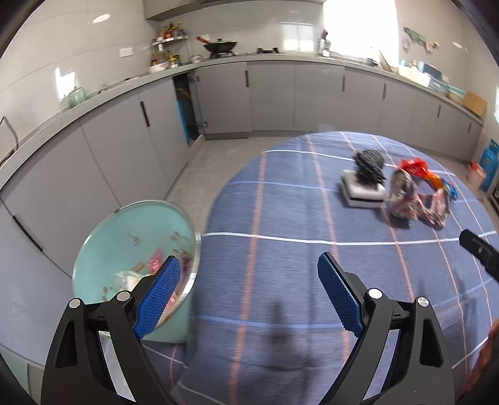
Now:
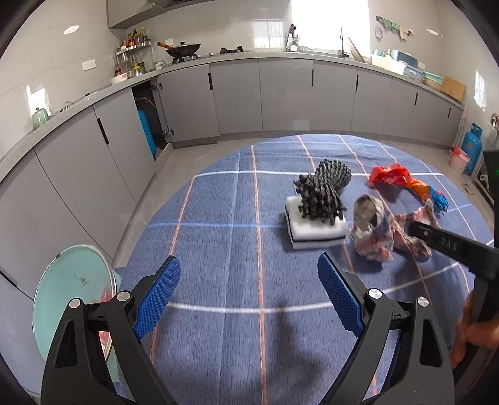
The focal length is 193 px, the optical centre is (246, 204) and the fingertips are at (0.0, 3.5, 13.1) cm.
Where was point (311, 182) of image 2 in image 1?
[364, 158]
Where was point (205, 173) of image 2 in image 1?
[274, 149]
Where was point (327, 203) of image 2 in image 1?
[373, 172]
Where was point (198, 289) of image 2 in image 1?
[286, 226]
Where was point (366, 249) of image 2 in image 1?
[399, 208]
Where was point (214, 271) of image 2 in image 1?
[296, 215]
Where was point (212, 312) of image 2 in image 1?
[299, 242]
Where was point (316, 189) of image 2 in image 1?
[366, 161]
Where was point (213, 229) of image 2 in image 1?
[290, 188]
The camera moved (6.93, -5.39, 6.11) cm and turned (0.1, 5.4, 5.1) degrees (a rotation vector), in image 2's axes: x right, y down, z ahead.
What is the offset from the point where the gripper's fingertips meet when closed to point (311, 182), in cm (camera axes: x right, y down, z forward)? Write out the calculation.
In image 1: (364, 158)
Lens distortion: too large to triangulate
Estimated depth ≈ 16.9 cm
Right of the camera ≈ 5.9 cm
Down from the camera ≈ -2.0 cm
From the fingertips = (right, down, depth) - fingertips = (5.9, -2.0, 16.9) - (0.0, 3.5, 13.1) = (5.9, -5.5, 3.8) cm
If I closed now, would that point be between the fingertips? no
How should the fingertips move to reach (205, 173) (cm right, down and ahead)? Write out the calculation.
In image 1: (274, 149)
Lens distortion: small
Corrected for the turn = (274, 149) rotated by (-0.1, -5.4, -5.1) degrees = (251, 148)
Disparity in x = 251 - 205 = 46 px
Pixels from centre = 251 - 246 = 5 px
Depth = (focal length * move right - pixels from centre * move ahead) / disparity = (193 * 6.93 - 5 * 6.11) / 46 = (1337.49 - 30.55) / 46 = 1306.94 / 46 = 28.4 cm
Right of the camera ≈ -6.2 cm
Down from the camera ≈ -4.8 cm
From the fingertips = (right, down, depth) - fingertips = (-6.2, -4.8, 28.4) - (0.0, 3.5, 13.1) = (-6.2, -8.3, 15.3) cm
If I closed now, would that point be between the fingertips? no
